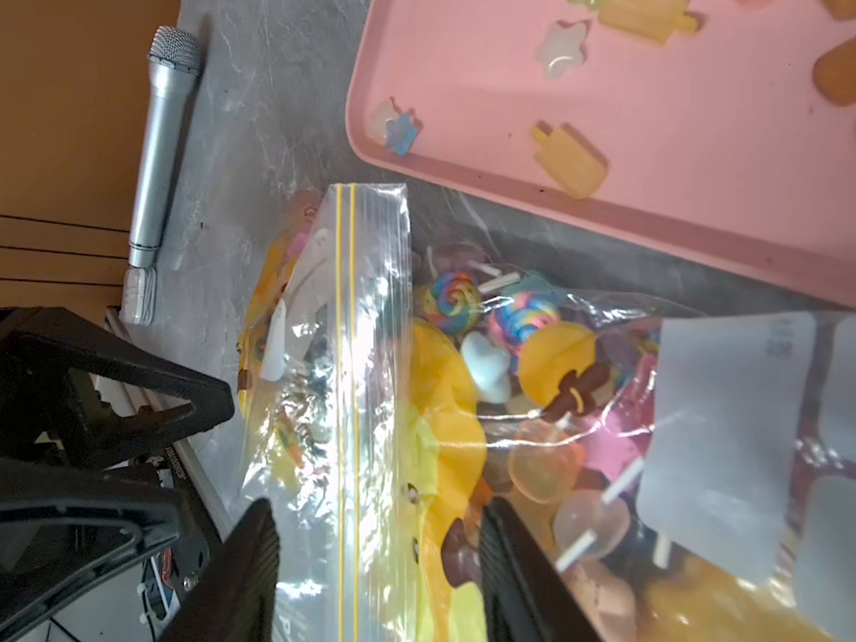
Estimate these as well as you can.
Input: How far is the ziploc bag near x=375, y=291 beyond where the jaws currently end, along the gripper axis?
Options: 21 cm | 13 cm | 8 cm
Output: 8 cm
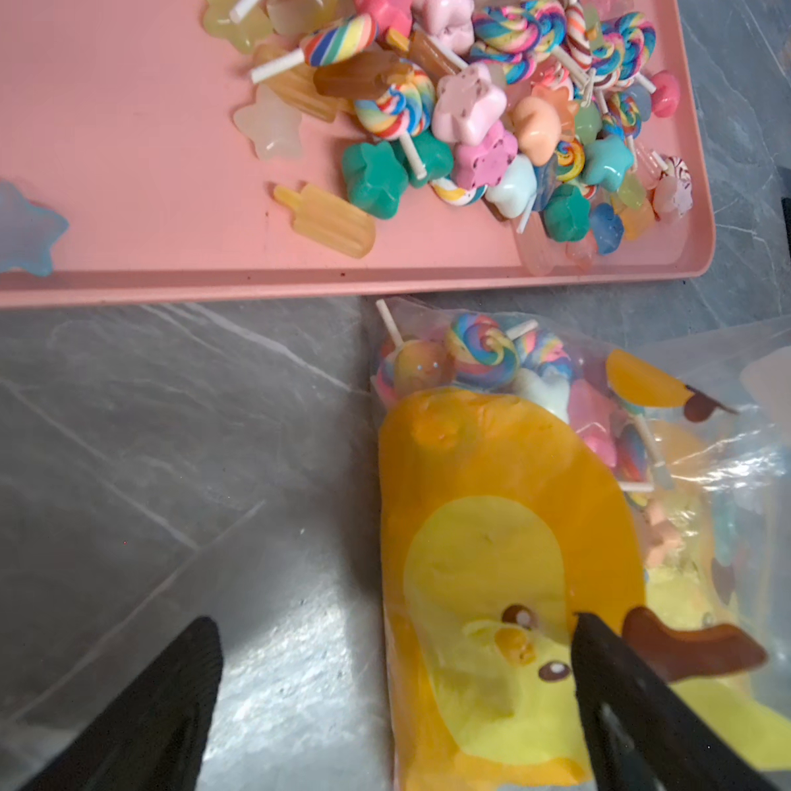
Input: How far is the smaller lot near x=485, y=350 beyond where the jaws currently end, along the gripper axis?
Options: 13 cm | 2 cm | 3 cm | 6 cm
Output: 6 cm
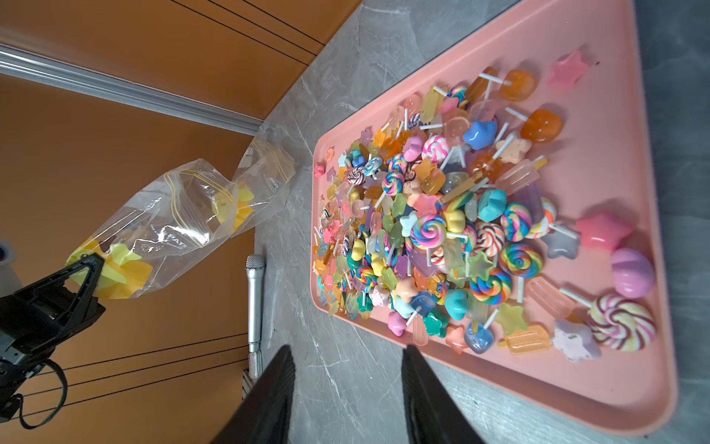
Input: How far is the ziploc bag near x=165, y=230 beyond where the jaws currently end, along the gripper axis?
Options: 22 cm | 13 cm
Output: 22 cm
